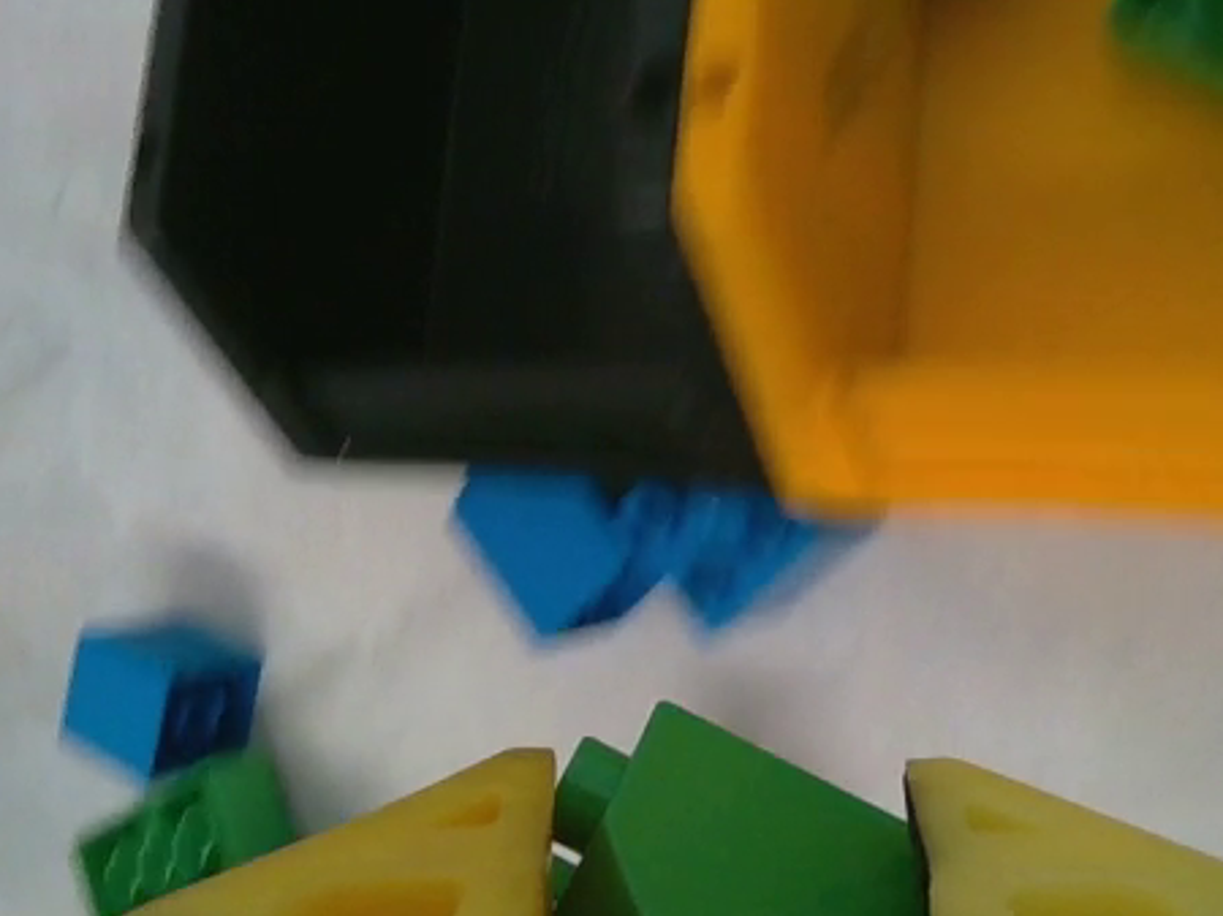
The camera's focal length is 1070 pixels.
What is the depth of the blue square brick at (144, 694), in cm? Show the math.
Real span ≈ 4.8 cm
Opposite edges: (72, 681), (251, 714)
Span in pixels = √((251 - 72)² + (714 - 681)²) = 182 px
Distance from the camera = focal length × real span / span in pixels = 1070 × 4.8 / 182 = 28.2 cm
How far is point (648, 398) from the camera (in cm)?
18.7
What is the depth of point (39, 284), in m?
0.36
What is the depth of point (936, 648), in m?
0.22
